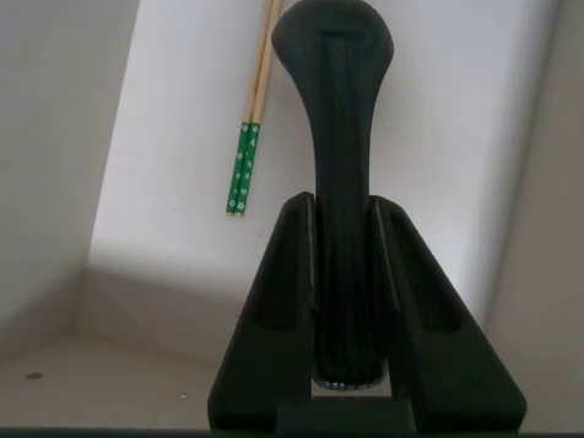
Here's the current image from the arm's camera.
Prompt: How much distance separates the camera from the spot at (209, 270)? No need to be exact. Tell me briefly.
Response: The camera is 0.35 metres from the spot at (209, 270).

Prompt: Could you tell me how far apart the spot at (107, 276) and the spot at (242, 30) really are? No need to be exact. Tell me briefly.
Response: I get 0.24 metres.

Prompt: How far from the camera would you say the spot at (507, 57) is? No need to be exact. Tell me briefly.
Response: Estimated at 0.32 metres.

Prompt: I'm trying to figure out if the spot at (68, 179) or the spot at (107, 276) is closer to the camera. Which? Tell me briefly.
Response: Looks like the spot at (68, 179).

